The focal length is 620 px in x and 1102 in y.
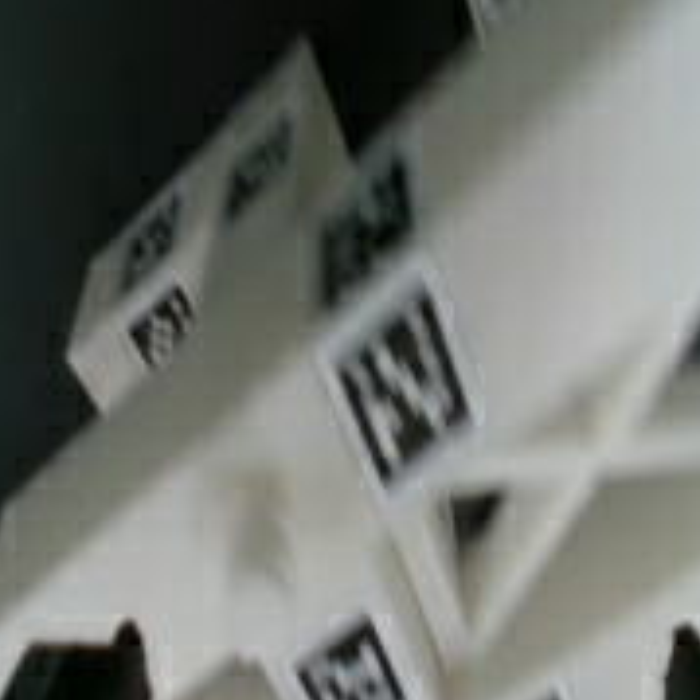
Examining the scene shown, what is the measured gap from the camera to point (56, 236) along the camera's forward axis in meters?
0.218

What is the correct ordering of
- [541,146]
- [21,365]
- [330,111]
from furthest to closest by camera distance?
[21,365]
[330,111]
[541,146]

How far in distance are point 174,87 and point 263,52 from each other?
0.099ft

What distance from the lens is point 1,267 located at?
0.726 ft

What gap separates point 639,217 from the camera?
11.5 cm

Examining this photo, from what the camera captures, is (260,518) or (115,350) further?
(115,350)

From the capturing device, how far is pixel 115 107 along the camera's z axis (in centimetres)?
20.4

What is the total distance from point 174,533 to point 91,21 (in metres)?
0.105

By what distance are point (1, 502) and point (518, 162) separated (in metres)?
0.228

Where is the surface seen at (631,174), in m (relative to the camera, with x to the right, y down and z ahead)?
(0.052, -0.018, 0.112)

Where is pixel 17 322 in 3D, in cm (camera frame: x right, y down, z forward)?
(-12.0, -0.6, 22.8)

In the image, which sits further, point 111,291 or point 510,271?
point 111,291

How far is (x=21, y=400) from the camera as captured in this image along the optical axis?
9.38 inches

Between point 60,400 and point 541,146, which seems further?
point 60,400

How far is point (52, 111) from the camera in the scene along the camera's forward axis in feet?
0.671

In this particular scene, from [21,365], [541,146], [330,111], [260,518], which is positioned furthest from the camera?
[21,365]

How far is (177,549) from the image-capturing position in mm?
144

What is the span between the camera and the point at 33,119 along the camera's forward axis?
0.205m

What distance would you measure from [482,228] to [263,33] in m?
0.107

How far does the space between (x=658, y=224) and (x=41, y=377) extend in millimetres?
212

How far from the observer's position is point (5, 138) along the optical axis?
20.7 cm

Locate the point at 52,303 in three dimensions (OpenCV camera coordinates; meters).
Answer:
(-0.107, -0.009, 0.226)
